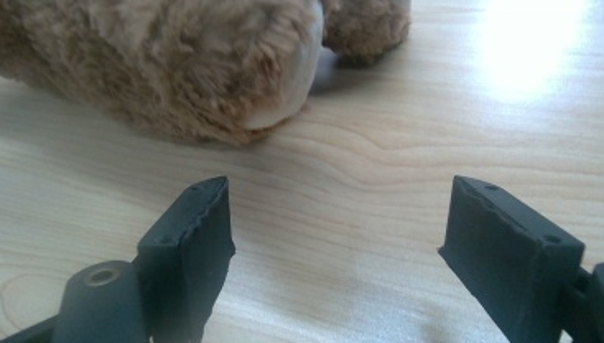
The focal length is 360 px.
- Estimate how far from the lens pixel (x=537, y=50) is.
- Looks like 220 mm.
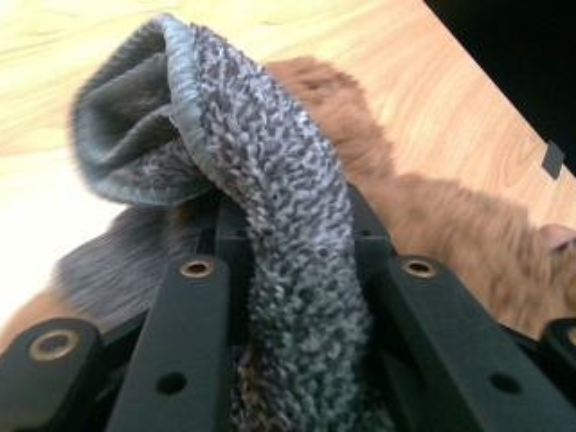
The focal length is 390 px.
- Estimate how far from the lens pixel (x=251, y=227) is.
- Looks like 82 mm.
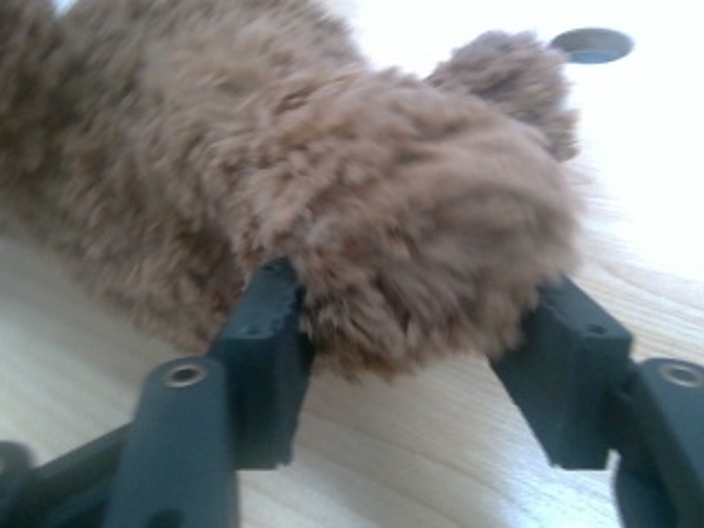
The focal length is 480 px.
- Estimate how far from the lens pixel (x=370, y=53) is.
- Looks like 351 mm.
